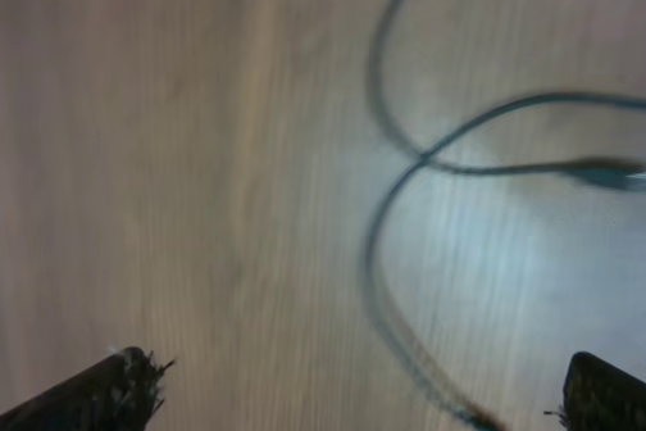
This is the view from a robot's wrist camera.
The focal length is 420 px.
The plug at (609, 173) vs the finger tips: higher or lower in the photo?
higher
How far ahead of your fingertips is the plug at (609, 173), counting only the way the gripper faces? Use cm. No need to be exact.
15
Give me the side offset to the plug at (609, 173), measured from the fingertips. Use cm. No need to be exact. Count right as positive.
13
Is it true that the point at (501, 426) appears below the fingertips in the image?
yes
